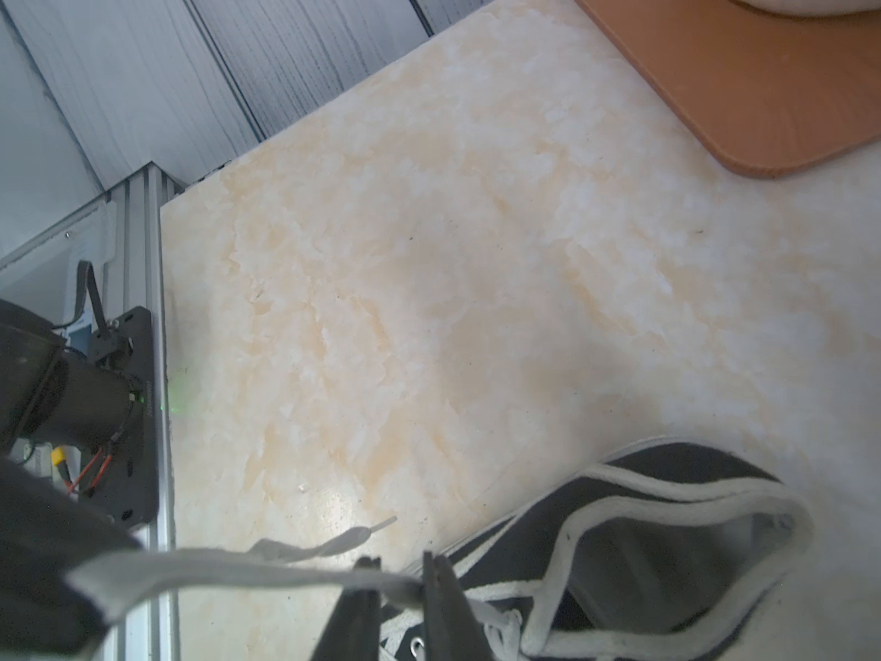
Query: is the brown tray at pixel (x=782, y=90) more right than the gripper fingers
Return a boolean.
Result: True
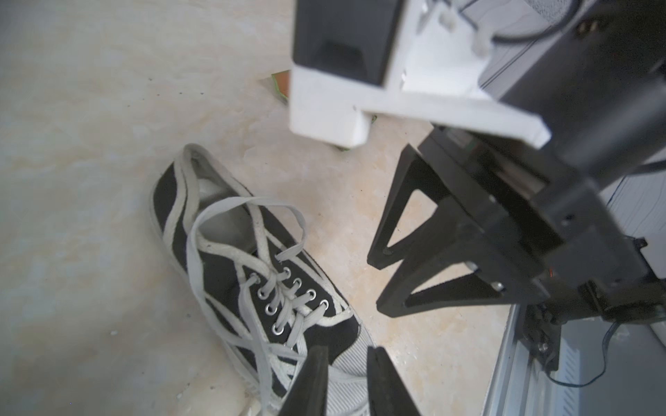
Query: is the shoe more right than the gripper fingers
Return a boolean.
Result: False
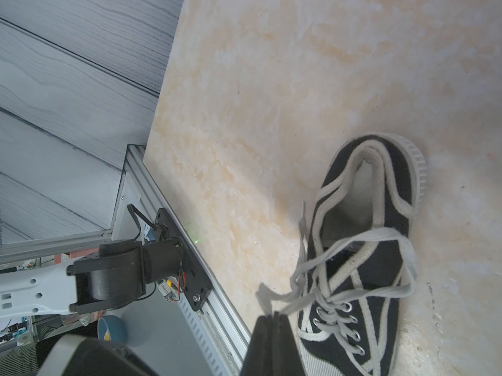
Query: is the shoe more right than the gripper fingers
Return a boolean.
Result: True
